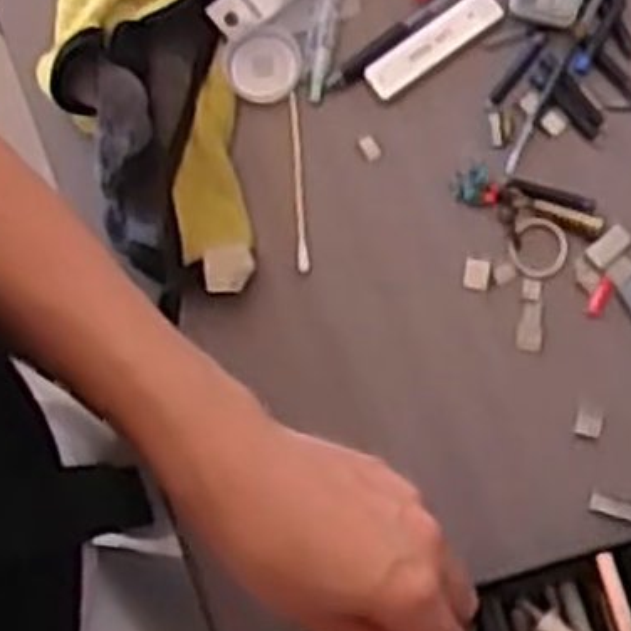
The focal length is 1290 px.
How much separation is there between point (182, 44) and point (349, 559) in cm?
29.8

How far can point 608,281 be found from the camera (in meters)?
0.648

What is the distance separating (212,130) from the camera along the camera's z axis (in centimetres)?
65.2

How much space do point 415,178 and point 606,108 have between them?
0.346 ft

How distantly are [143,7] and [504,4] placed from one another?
0.611 ft

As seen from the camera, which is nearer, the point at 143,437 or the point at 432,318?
the point at 143,437

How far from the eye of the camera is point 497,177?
65.6cm

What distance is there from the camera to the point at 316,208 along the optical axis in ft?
2.171

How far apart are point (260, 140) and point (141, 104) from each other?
0.074 metres

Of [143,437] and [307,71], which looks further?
[307,71]

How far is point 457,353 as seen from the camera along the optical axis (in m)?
0.649

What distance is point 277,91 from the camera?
2.203ft

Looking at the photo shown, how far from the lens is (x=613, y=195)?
2.135ft

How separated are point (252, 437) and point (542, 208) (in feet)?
0.808

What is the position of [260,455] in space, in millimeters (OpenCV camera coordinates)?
(-20, 51, 474)

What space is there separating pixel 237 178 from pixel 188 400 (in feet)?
0.702

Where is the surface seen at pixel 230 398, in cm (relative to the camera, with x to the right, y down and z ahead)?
(-3.1, 3.0, 48.0)

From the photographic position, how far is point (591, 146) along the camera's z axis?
25.81 inches

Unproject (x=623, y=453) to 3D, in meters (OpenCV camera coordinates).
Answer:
(0.152, 0.068, 0.635)

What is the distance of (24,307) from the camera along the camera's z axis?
17.97 inches
